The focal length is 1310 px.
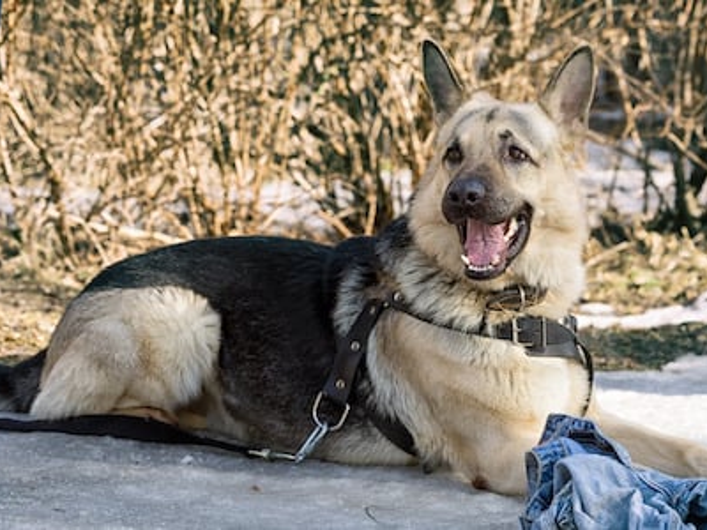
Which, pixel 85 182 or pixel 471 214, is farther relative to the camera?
pixel 85 182

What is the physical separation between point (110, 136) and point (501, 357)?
3896mm

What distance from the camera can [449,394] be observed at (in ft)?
12.7

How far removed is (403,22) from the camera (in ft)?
22.6

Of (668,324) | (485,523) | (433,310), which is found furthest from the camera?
(668,324)

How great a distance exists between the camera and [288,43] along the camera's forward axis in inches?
280

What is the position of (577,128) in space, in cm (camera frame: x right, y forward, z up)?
(73, 427, 45)

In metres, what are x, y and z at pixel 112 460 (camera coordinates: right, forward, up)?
(-0.72, 3.91, -0.58)

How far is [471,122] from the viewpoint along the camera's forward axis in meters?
4.13

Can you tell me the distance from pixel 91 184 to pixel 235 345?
3.41 metres

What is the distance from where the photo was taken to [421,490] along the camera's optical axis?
3730mm

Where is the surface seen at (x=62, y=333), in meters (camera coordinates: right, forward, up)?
(-0.95, 4.30, -0.22)

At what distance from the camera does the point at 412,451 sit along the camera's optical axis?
3.99m

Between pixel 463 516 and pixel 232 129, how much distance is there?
162 inches

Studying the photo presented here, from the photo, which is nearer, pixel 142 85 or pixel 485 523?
pixel 485 523

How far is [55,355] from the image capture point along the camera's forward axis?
429 centimetres

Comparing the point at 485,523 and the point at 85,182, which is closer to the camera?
the point at 485,523

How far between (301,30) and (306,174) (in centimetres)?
123

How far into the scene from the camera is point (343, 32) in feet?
22.7

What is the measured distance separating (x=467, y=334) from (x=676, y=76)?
483cm

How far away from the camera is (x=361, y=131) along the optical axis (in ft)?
25.1

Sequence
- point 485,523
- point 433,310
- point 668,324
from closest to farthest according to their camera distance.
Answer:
point 485,523, point 433,310, point 668,324

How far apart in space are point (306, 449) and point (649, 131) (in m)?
5.02
